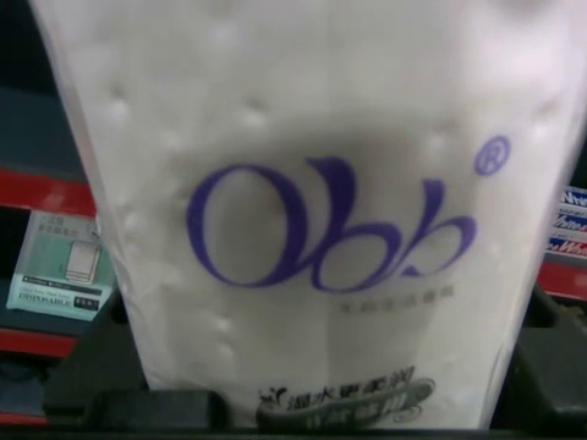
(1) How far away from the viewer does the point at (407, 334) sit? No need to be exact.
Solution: 0.06 m
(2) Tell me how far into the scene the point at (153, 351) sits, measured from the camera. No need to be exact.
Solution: 0.07 m
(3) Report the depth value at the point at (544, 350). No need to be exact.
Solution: 0.08 m
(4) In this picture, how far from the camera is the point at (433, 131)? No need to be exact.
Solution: 0.05 m
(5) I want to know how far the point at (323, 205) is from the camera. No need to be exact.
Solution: 0.05 m
